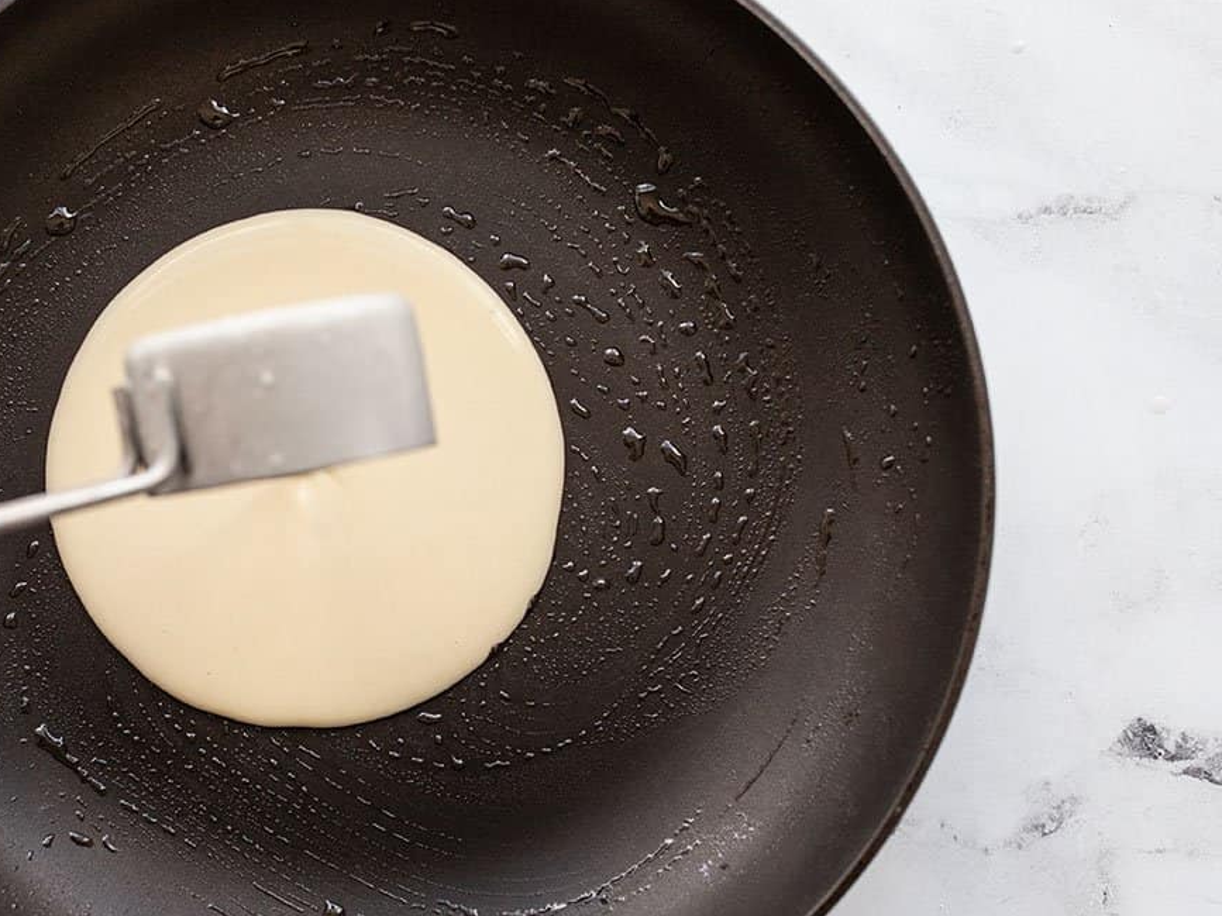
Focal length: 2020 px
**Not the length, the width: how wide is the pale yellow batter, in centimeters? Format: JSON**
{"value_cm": 12.3}

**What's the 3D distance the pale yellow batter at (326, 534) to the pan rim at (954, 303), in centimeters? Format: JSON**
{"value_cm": 15.4}

